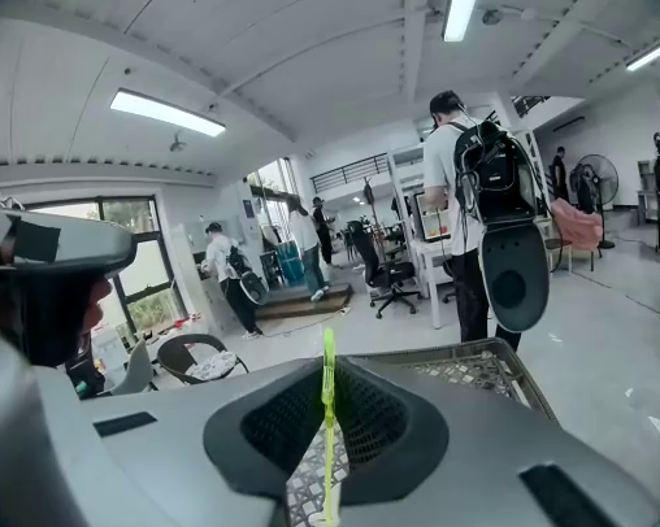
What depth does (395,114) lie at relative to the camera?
8.176 feet

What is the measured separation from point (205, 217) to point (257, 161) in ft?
4.616

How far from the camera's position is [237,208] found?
4.058m

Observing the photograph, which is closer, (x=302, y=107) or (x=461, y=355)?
(x=461, y=355)

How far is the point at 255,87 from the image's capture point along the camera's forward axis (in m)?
1.649

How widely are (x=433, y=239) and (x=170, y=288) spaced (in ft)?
12.492

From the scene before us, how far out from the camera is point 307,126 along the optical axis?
279.6 cm

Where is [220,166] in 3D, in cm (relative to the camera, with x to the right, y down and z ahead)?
(-204.9, -180.3, 318.7)

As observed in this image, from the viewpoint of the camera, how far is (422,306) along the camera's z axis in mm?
2060

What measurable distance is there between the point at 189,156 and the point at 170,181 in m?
0.531

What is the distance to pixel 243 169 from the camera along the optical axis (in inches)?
128.78

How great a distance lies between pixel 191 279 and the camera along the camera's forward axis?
8.490ft

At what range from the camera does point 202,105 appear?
159.0 centimetres

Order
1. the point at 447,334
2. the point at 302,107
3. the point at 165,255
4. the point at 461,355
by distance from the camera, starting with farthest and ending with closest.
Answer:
1. the point at 165,255
2. the point at 302,107
3. the point at 447,334
4. the point at 461,355

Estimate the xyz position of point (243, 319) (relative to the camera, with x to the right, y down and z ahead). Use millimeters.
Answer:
(-1183, 772, 2514)

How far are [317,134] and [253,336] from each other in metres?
3.225

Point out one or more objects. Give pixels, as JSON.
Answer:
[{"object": "star stick", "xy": [329, 428]}]

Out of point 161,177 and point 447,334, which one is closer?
point 447,334
